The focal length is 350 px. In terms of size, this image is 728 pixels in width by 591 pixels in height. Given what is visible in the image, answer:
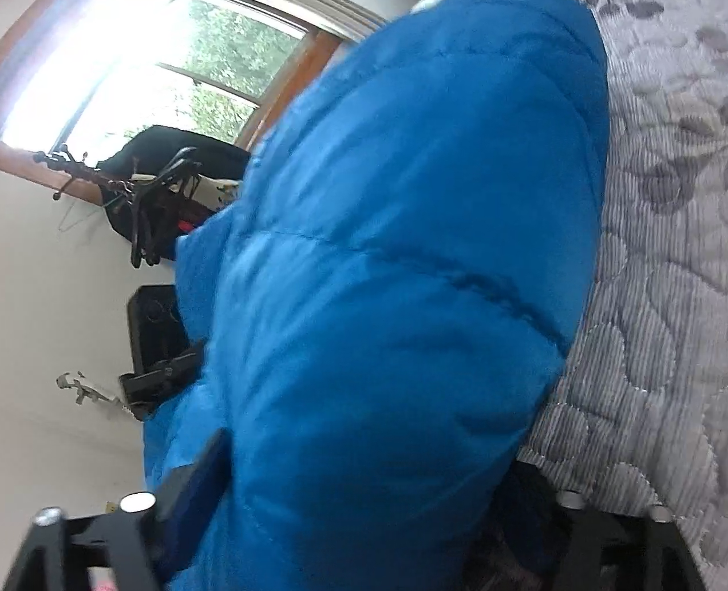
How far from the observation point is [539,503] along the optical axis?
0.216 feet

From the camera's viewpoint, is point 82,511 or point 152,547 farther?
point 82,511

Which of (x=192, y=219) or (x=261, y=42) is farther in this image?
(x=261, y=42)

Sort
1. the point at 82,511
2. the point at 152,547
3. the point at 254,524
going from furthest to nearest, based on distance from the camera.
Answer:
the point at 82,511
the point at 254,524
the point at 152,547

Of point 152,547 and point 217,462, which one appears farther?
point 217,462

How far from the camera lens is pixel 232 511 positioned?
86 millimetres

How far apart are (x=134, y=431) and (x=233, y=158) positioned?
1.101m

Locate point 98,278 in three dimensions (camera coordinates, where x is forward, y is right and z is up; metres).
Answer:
(1.122, -1.057, 0.103)

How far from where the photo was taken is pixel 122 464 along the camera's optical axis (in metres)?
0.996

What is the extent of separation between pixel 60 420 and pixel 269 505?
4.693 feet

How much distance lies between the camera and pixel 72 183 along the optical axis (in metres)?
1.036

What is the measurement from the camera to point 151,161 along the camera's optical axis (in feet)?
3.514

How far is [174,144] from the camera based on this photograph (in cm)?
108.3

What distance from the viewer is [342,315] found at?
7.2cm

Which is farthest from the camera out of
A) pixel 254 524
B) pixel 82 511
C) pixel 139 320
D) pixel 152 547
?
pixel 82 511

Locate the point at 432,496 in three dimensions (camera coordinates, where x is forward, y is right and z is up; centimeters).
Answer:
(7.0, 1.6, -4.6)

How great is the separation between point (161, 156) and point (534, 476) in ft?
4.579

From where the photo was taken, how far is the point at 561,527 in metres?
0.058

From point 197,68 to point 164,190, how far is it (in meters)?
0.987

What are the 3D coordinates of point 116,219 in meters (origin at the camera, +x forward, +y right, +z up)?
(1.127, -0.970, 0.331)

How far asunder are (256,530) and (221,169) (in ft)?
4.241

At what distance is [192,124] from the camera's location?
1467 millimetres

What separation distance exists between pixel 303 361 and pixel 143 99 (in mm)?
1948
